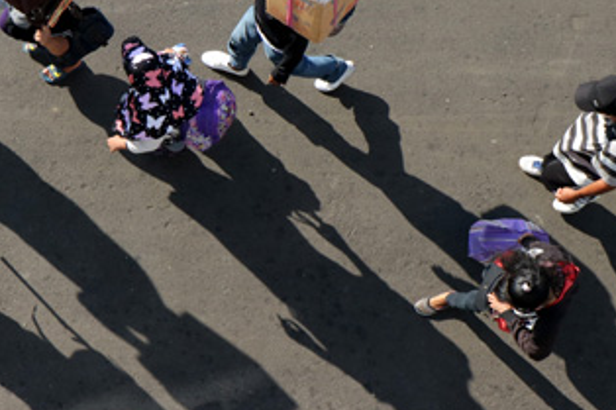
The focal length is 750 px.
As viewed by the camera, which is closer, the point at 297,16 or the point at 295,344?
the point at 297,16

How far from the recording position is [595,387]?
18.5 feet

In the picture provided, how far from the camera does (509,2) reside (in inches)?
256

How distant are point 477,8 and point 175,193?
2961mm

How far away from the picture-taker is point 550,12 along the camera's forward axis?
6504 millimetres

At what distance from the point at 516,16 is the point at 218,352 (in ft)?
12.1

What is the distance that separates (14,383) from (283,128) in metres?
2.84

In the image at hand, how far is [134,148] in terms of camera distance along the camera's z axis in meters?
5.19

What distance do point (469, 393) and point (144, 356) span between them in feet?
7.88

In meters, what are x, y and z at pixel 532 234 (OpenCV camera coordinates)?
(1.52, 0.20, 5.29)

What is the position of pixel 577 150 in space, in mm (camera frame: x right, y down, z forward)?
(1803, -365, 5250)

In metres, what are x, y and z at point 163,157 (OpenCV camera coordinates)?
(-1.15, -0.37, 5.91)

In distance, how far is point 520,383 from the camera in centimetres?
560

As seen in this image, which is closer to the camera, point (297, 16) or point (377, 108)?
point (297, 16)

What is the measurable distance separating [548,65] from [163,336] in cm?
379

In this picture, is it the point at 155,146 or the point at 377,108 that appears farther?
the point at 377,108

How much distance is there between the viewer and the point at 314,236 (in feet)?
19.0

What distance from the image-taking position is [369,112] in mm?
6156

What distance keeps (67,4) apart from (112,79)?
3.97 ft

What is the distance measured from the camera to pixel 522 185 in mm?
6051

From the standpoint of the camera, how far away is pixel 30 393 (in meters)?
5.31
